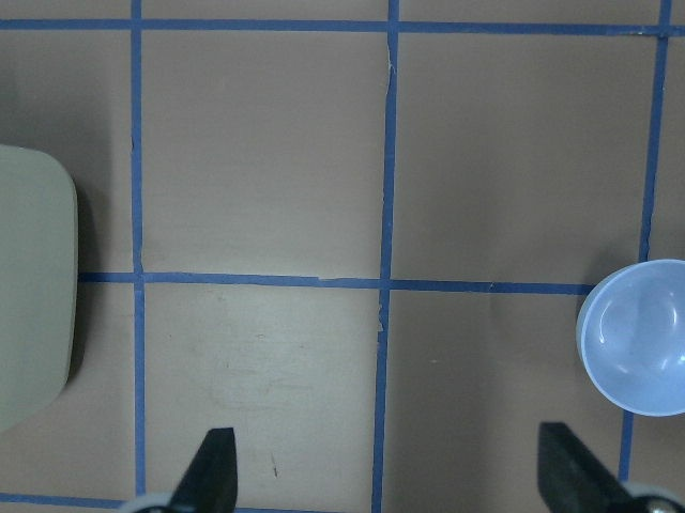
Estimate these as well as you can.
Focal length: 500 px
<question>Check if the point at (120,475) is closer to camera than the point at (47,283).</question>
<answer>No</answer>
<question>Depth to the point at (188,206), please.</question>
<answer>0.480 metres</answer>
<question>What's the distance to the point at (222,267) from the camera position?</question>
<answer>0.484 metres</answer>
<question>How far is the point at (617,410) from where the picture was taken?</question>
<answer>0.483 metres</answer>
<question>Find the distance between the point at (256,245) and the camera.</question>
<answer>0.481 metres</answer>
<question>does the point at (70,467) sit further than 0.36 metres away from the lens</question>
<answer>Yes</answer>
